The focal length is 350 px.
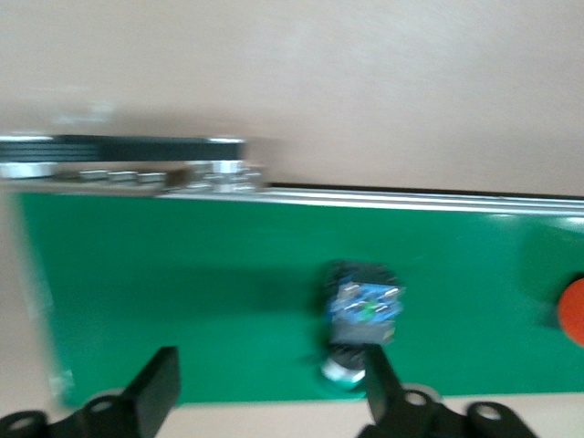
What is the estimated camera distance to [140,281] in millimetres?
205

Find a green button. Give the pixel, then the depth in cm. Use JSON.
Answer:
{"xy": [365, 311], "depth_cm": 21.1}

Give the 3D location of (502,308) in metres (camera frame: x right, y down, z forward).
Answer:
(0.141, 0.058, 0.238)

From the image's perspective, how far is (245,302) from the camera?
0.708 ft

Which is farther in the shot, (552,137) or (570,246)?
(552,137)

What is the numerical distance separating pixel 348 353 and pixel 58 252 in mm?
180

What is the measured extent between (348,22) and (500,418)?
0.742 ft

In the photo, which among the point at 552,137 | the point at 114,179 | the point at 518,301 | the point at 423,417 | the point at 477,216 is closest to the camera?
the point at 423,417

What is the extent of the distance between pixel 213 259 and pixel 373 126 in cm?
14.7

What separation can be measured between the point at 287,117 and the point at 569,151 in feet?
0.741

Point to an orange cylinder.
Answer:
(573, 311)

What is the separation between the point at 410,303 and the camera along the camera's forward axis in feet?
0.747

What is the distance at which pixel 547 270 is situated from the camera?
23.1 cm

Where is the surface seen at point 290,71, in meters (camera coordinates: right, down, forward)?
(-0.003, -0.101, 0.234)

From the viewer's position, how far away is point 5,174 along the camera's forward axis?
179 millimetres

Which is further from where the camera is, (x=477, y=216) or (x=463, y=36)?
(x=463, y=36)

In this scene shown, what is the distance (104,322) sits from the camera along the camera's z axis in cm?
21.3

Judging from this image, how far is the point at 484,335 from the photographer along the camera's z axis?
0.244m

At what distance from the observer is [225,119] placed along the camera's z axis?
0.793 ft
